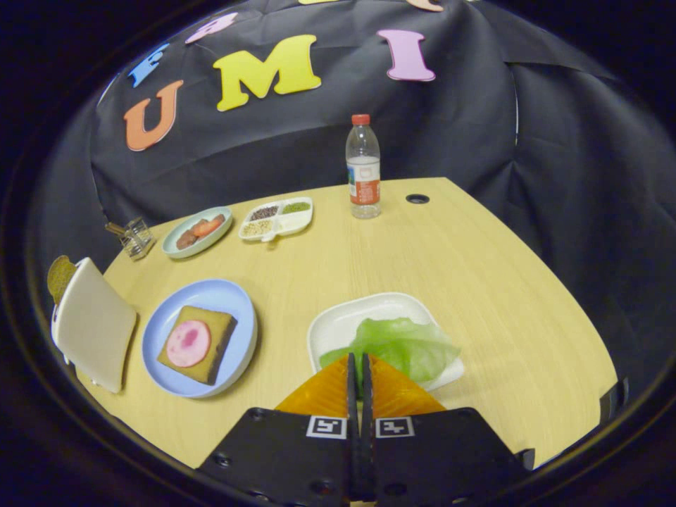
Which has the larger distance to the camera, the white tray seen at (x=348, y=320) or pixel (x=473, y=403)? white tray seen at (x=348, y=320)
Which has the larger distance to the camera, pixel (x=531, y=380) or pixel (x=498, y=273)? pixel (x=498, y=273)
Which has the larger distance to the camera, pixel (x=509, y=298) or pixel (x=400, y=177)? pixel (x=400, y=177)
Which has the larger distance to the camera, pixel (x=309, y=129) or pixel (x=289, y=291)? pixel (x=309, y=129)
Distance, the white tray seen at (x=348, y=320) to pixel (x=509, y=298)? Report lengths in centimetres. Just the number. 22.5
